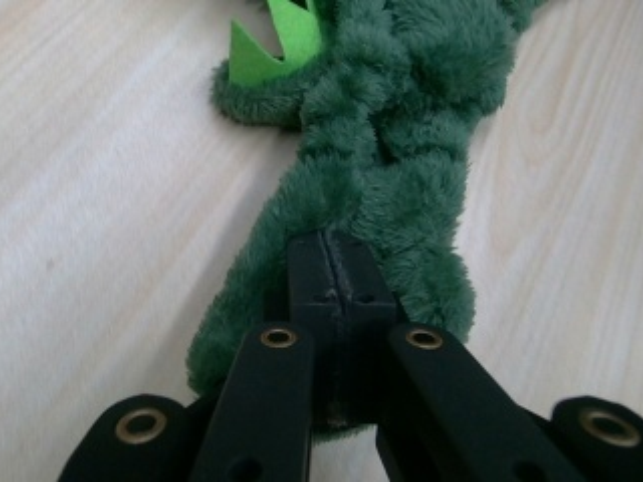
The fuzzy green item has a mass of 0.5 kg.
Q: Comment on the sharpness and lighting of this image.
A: The image is slightly soft and grainy, with fairly even, diffuse lighting.
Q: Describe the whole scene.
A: A fuzzy dark green plush item with bright green, pointed felt-like trim lies on a pale surface with a wood-grain pattern. A black gripper with brass-coloured rings at its joints reaches in from the bottom of the view, its fingertips over the plush.
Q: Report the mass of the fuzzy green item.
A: The fuzzy green item has a mass of 0.5 kg.
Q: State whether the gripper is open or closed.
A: The gripper looks closed, with its two black fingertips pressed together.
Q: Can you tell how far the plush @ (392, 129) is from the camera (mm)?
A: approx. 108 mm
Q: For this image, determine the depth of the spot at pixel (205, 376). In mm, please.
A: approx. 83 mm
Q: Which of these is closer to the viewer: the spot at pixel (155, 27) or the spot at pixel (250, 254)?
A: the spot at pixel (250, 254)
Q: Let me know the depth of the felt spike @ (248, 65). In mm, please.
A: approx. 117 mm
